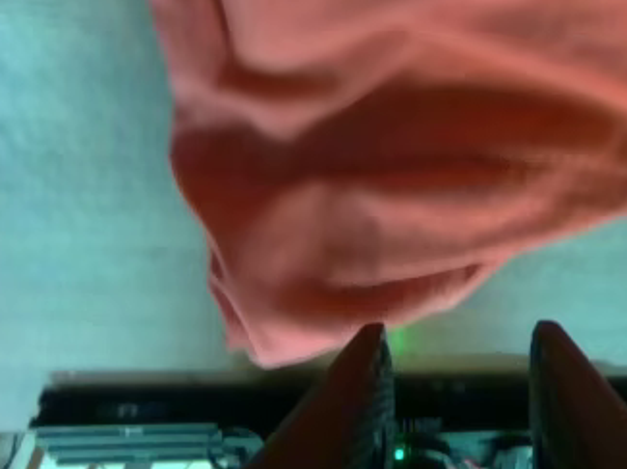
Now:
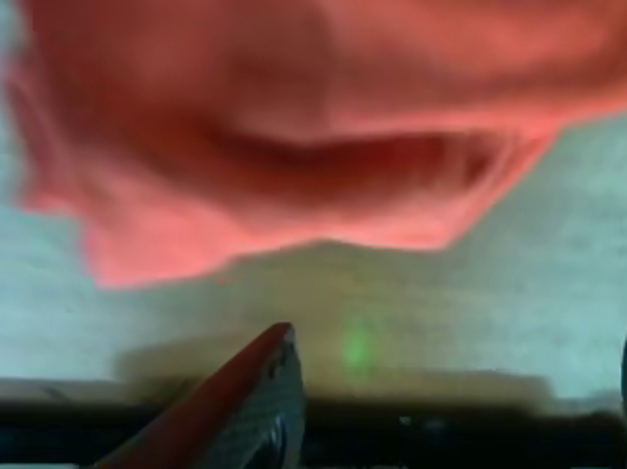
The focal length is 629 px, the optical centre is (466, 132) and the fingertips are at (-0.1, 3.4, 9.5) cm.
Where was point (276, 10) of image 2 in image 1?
[348, 220]
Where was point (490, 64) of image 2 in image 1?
[474, 231]
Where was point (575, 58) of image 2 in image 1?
[528, 218]
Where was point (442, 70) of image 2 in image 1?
[446, 239]
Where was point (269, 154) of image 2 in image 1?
[348, 292]
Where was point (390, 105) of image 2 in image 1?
[416, 261]
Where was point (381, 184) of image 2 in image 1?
[412, 296]
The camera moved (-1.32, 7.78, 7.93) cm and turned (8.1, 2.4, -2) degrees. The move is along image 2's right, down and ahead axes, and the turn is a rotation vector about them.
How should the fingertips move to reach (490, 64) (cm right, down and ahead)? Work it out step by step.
Match in image 1: (474, 231)
Lens distortion: small
Corrected for the turn = (474, 231) rotated by (-8.1, -2.4, 2) degrees = (442, 325)
Shift in y = 325 - 64 = 261 px
Pixels from centre = 325 - 132 = 193 px
Depth = (focal length * move down - pixels from centre * move ahead) / shift = (629 * 7.78 - 193 * 7.93) / 261 = (4893.62 - 1530.49) / 261 = 3363.13 / 261 = 12.9 cm
Right of the camera = (x - centre x) * depth / focal length = (490 - 466) * 12.9 / 629 = 0.5 cm
Down from the camera = (y - centre y) * depth / focal length = (64 - 132) * 12.9 / 629 = -1.4 cm
Offset = (right, down, depth) - fingertips = (0.5, -1.4, 12.9) - (-0.1, 3.4, 9.5) = (0.6, -4.8, 3.4) cm
Between the fingers? no
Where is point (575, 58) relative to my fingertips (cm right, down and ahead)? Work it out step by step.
Match in image 1: (528, 218)
Lens distortion: small
Corrected for the turn = (528, 218) rotated by (-8.1, -2.4, 2) degrees = (498, 312)
Shift in y = 312 - 58 = 254 px
Pixels from centre = 312 - 132 = 180 px
Depth = (focal length * move down - pixels from centre * move ahead) / shift = (629 * 7.78 - 180 * 7.93) / 254 = (4893.62 - 1427.4) / 254 = 3466.22 / 254 = 13.6 cm
Right of the camera = (x - centre x) * depth / focal length = (575 - 466) * 13.6 / 629 = 2.4 cm
Down from the camera = (y - centre y) * depth / focal length = (58 - 132) * 13.6 / 629 = -1.6 cm
Offset = (right, down, depth) - fingertips = (2.4, -1.6, 13.6) - (-0.1, 3.4, 9.5) = (2.5, -5.0, 4.1) cm
Between the fingers? no
